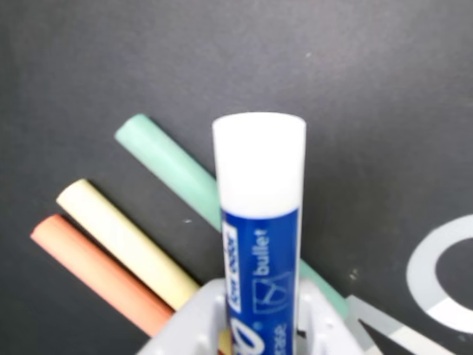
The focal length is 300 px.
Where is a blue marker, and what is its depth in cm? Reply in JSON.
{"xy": [259, 146], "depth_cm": 5.4}
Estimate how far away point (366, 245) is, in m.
0.09
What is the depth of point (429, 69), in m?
0.07
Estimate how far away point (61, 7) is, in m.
0.08
